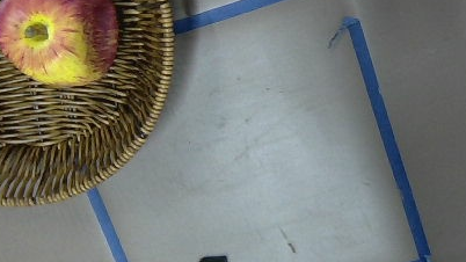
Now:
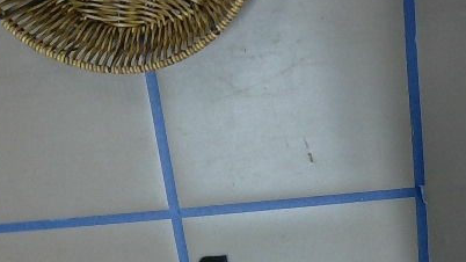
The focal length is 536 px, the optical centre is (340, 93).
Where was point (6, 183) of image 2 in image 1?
out of view
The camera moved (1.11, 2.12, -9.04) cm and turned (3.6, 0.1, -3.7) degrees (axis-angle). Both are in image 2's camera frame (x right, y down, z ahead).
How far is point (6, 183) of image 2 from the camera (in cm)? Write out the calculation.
Same point in image 1: out of view, so can't triangulate
Estimated depth ≈ 50.0 cm
